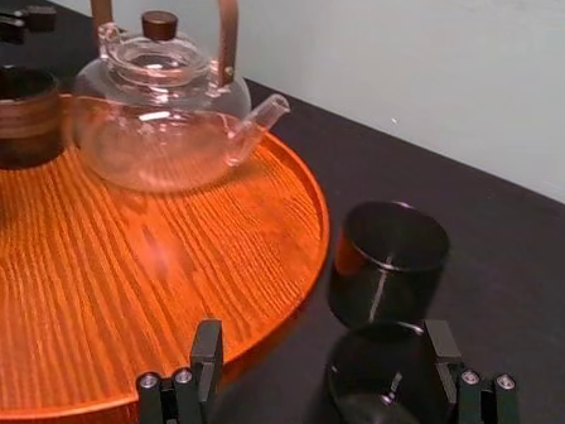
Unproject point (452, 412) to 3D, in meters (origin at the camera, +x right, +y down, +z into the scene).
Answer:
(0.051, 0.060, 0.149)

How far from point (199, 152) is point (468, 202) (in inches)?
9.47

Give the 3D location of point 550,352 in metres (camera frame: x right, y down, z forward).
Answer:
(0.169, 0.089, 0.308)

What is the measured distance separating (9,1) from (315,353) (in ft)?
2.502

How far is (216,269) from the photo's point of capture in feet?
1.108

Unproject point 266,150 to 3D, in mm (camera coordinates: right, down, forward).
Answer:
(-15, -58, 467)

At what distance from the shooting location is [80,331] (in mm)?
286

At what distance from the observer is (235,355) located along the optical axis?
0.870ft

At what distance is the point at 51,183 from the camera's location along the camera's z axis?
0.393m

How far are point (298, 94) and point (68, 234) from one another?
0.331 meters

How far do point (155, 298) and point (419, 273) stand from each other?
0.523 feet

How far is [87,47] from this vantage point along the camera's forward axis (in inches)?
25.15

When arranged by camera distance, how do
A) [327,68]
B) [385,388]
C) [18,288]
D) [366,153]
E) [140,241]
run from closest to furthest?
[385,388] < [18,288] < [140,241] < [366,153] < [327,68]

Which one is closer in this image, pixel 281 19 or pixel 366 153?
pixel 366 153

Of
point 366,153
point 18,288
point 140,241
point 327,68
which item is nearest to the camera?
point 18,288

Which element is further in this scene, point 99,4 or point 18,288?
point 99,4

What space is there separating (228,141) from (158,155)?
0.175 ft

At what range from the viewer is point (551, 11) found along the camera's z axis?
0.403 metres

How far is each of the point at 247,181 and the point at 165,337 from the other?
0.567 ft

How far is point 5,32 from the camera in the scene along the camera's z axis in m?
0.360

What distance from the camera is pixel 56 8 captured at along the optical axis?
75.8 centimetres

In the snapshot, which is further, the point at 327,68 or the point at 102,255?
the point at 327,68

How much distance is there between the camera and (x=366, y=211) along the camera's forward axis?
0.331m
